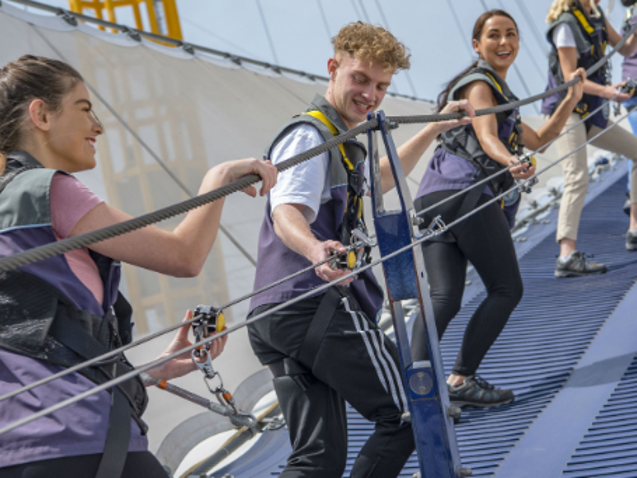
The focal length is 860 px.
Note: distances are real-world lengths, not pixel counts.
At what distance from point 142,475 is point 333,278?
66 centimetres

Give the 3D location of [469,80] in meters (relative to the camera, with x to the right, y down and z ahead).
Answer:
(0.56, -0.58, 3.15)

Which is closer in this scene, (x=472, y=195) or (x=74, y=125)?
(x=74, y=125)

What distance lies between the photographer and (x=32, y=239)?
1342mm

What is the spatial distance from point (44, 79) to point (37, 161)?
14cm

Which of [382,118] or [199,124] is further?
[199,124]

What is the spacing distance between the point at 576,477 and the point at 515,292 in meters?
0.75

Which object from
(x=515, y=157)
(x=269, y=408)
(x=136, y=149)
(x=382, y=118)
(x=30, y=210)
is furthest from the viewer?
(x=136, y=149)

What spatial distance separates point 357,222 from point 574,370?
1662 mm

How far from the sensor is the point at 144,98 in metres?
5.64

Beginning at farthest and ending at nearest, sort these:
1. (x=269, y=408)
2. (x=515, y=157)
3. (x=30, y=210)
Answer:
(x=269, y=408), (x=515, y=157), (x=30, y=210)

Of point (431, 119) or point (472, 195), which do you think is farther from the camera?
point (472, 195)

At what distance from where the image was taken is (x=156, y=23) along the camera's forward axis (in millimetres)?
18976

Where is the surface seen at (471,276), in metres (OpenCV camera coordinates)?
(0.95, 0.23, 5.29)

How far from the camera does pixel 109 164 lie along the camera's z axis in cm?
496

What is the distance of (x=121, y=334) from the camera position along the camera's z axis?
1.63 meters

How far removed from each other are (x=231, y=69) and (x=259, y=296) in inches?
188

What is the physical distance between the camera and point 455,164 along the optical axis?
10.6ft

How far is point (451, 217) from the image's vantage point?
3.13 meters

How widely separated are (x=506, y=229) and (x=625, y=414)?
2.54 feet

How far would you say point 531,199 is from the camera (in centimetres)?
750

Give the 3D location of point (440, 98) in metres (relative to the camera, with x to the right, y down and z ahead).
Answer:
(0.46, -0.53, 3.23)

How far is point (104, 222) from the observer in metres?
1.37
